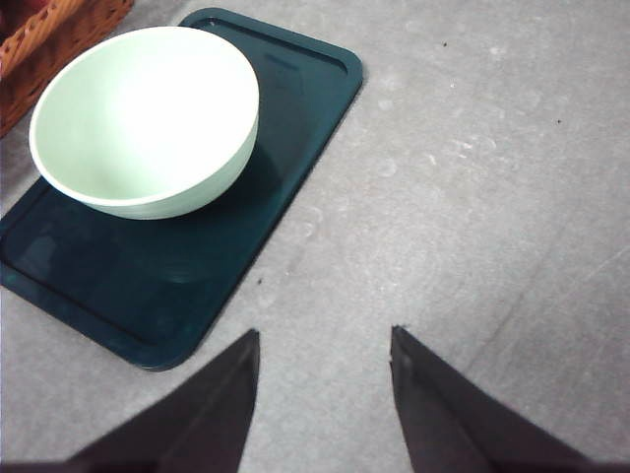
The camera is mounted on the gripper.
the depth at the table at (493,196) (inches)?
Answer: Around 11.6 inches
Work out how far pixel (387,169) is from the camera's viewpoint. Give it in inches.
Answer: Around 12.1 inches
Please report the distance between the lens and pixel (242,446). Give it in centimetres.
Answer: Around 10.7 centimetres
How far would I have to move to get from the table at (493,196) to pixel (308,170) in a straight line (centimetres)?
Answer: Around 12.5 centimetres
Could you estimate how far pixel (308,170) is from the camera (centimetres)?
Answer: Around 30.8 centimetres
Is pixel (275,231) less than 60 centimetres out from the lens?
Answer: Yes
